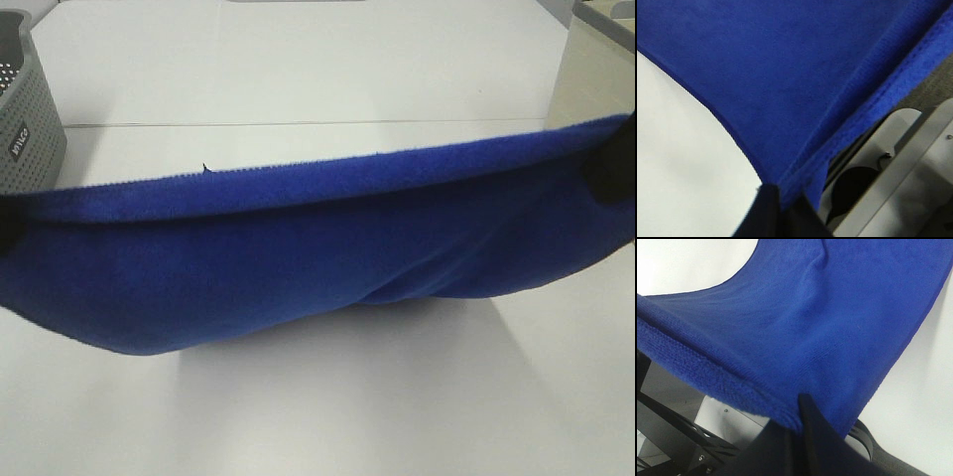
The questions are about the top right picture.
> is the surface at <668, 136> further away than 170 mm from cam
yes
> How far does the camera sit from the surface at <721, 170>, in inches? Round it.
The camera is 14 in from the surface at <721, 170>.
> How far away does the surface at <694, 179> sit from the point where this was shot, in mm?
Roughly 361 mm from the viewpoint.
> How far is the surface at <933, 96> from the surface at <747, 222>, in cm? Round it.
125 cm or so.
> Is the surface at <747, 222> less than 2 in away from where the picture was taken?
no
